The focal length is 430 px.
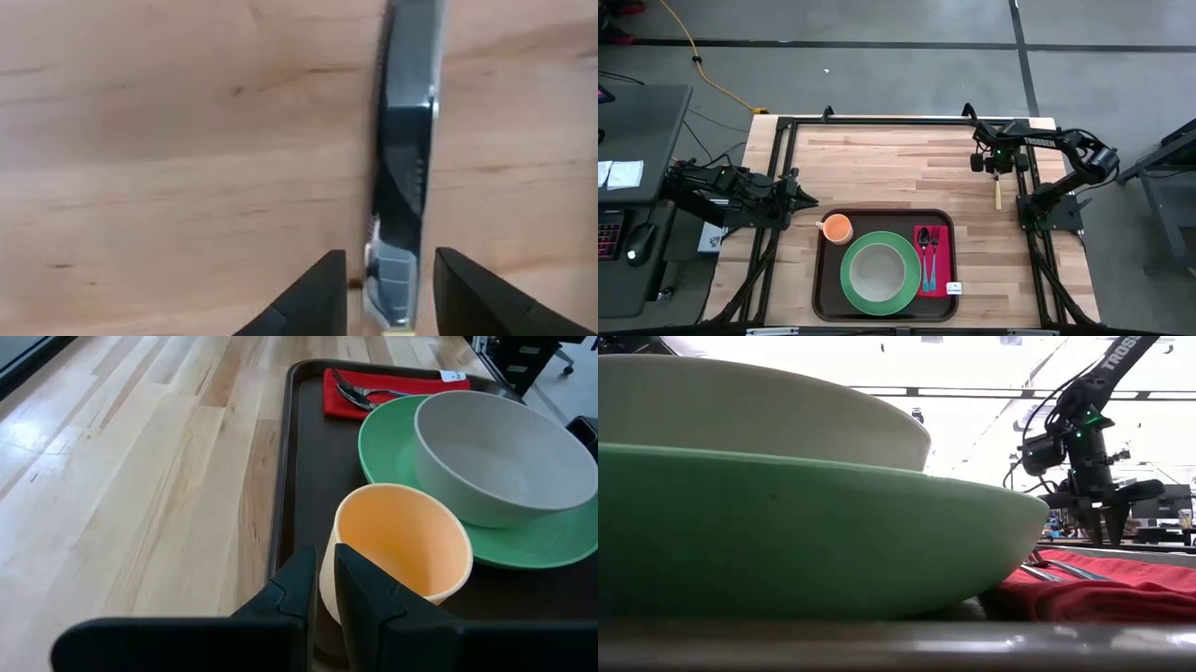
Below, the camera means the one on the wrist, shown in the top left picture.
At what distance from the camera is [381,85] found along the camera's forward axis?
0.106 m

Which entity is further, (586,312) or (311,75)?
(586,312)

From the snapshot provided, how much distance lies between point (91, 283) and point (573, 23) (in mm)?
147

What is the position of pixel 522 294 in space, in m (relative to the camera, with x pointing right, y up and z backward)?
(0.040, -0.023, -0.072)

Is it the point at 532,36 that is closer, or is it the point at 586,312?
the point at 532,36

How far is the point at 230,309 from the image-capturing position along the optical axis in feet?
0.423

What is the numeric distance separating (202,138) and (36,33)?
4.2 centimetres

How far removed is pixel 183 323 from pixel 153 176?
0.046m

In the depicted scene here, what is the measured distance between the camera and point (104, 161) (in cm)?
11.5

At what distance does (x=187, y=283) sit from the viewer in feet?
0.413

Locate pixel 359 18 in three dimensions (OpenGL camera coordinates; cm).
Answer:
(1.5, 3.6, -10.5)

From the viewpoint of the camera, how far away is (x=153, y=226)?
0.120 metres

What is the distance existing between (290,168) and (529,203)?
0.071m

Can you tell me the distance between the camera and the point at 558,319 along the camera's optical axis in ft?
0.204

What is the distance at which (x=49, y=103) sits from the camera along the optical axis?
0.110 metres

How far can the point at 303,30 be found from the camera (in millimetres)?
106

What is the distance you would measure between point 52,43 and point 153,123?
0.088 feet

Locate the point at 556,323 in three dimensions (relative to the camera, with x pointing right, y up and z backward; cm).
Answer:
(4.0, -2.4, -6.1)

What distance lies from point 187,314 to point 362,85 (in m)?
0.082

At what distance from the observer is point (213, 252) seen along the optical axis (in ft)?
0.404
